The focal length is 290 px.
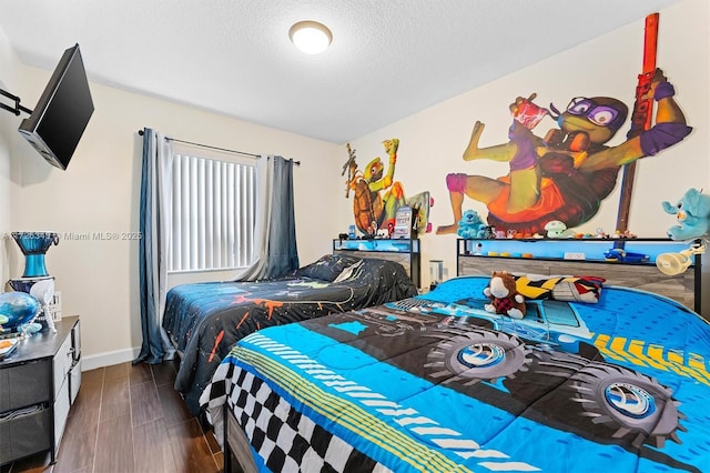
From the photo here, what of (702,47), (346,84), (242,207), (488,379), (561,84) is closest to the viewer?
(488,379)

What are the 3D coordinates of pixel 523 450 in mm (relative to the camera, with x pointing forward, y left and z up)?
(655, -376, -478)

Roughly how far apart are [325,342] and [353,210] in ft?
9.33

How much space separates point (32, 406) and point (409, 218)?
2951 mm

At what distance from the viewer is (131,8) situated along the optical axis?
1.76m

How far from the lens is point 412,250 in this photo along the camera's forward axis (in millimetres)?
3047

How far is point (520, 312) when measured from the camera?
1.67 m

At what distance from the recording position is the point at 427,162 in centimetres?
307

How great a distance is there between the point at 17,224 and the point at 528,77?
168 inches

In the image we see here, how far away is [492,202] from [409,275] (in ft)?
3.46

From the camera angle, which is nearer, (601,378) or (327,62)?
(601,378)

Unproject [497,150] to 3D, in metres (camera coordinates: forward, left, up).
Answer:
(2.50, -1.22, 0.74)

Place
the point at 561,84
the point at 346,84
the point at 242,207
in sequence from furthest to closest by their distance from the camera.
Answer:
1. the point at 242,207
2. the point at 346,84
3. the point at 561,84

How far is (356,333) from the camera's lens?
1434 mm

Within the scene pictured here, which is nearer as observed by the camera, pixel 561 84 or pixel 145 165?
pixel 561 84

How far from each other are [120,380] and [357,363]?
2447mm

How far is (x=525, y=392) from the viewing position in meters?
0.90

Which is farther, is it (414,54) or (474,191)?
(474,191)

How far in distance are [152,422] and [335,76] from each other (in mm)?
2853

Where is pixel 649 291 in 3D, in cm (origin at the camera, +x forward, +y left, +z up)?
(165, -166, -31)

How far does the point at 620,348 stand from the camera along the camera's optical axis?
125 cm

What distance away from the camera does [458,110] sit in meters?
2.81

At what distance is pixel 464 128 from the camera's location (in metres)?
2.75
